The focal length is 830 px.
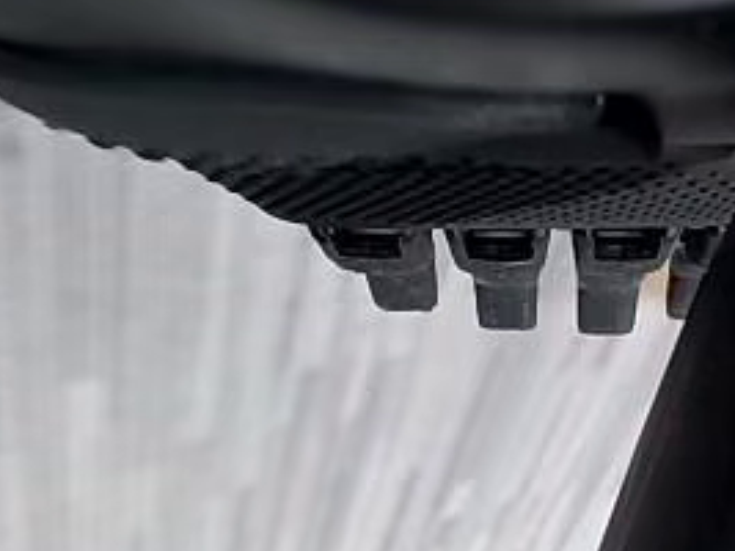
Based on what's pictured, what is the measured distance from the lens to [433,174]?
0.083 metres

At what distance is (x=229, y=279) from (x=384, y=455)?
39.1 centimetres

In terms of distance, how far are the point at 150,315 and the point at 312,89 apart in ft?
2.689

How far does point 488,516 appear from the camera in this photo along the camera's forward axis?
1372 millimetres

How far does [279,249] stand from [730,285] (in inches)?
32.07

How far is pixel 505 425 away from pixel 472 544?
0.306m

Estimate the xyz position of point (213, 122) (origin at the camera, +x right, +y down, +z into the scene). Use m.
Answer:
(-0.010, -0.010, 0.064)

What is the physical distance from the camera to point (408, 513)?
1.257 meters

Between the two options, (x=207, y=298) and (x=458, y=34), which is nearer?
(x=458, y=34)

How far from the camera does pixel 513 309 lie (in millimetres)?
175

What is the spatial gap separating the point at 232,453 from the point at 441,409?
0.276m

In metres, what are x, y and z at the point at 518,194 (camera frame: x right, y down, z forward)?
(0.015, -0.008, 0.085)

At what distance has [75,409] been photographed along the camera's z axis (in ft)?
2.921

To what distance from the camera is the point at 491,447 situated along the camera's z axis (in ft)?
4.077

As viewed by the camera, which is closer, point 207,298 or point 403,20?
point 403,20

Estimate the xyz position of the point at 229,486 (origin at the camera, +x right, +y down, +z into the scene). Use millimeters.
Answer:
(-161, 255, 1044)

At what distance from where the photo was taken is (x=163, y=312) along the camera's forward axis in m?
0.856

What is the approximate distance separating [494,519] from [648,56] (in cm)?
141.3

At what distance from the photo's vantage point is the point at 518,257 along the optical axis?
15.1cm

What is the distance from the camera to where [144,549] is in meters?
1.055
